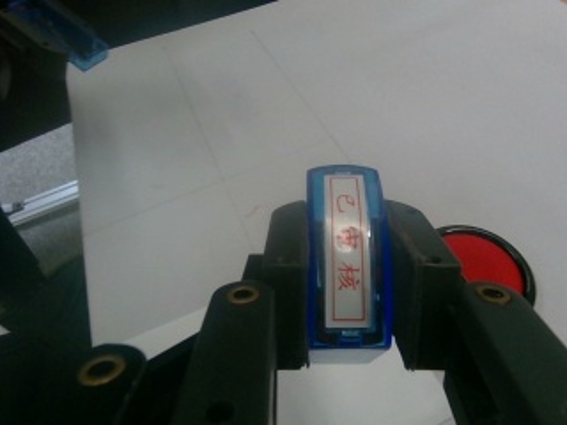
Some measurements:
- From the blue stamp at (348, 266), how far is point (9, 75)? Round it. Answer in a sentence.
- Point (9, 75) lies at a distance from the blue stamp at (348, 266) of about 36 centimetres.
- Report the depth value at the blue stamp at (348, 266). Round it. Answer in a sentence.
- Judging by eye, the blue stamp at (348, 266) is 8 centimetres from the camera.
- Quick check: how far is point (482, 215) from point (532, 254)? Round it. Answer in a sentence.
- A string stretched from point (482, 215) to point (532, 254) would measure 4 centimetres.
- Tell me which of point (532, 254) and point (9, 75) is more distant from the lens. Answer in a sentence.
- Out of point (532, 254) and point (9, 75), the one further from the camera is point (9, 75).
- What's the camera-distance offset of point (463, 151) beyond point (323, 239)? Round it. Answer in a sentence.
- From the viewpoint, point (463, 151) is farther than point (323, 239) by approximately 19 centimetres.
